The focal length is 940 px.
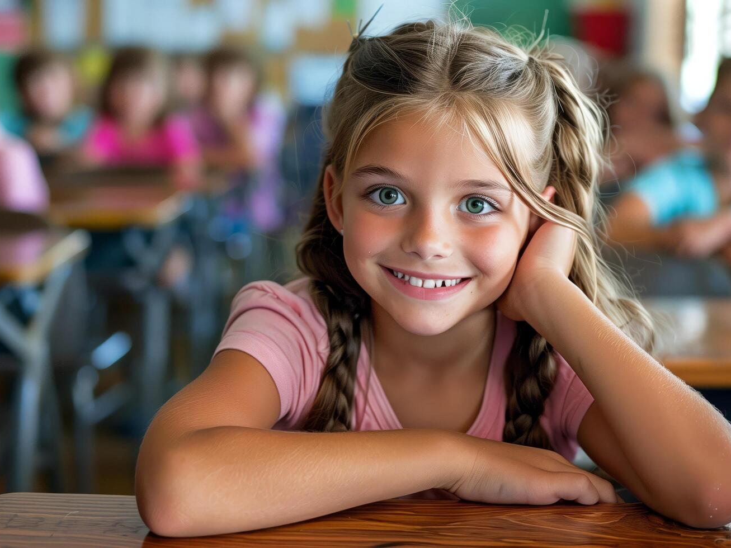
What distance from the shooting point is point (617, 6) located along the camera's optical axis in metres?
7.57

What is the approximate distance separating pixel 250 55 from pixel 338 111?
216 inches

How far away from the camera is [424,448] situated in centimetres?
79

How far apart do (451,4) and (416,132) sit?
25 cm

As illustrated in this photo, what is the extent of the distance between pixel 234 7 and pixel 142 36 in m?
0.83

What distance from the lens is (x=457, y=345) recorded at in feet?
3.56

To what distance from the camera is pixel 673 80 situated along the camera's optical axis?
6947mm

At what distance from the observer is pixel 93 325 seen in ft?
11.3

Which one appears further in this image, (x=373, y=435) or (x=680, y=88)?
(x=680, y=88)

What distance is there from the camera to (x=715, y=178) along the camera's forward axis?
2.34 metres

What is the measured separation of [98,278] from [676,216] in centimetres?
188

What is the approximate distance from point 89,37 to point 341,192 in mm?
7695

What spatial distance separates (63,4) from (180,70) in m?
1.31

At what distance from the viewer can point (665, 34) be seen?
23.4 feet

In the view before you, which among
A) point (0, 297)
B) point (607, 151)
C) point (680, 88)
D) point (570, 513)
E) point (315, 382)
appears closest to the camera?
point (570, 513)

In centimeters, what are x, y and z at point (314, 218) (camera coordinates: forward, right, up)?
(113, -6, 7)

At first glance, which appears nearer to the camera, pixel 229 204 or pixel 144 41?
pixel 229 204

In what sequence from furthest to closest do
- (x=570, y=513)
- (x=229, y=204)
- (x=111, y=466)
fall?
(x=229, y=204), (x=111, y=466), (x=570, y=513)

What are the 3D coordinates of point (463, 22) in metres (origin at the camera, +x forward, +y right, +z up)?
(1.06, 0.11, 0.28)

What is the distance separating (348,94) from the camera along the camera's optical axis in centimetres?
105

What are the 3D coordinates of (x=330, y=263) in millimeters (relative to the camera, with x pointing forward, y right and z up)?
(1103, -41, 12)

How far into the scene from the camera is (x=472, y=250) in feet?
3.13

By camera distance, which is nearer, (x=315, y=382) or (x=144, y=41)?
(x=315, y=382)
